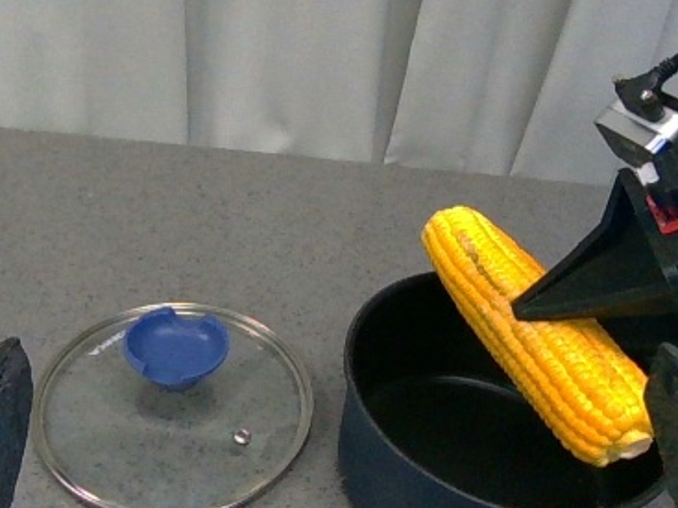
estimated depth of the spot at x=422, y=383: 485 mm
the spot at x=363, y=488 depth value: 385 mm
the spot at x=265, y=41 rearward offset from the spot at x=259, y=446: 239 mm
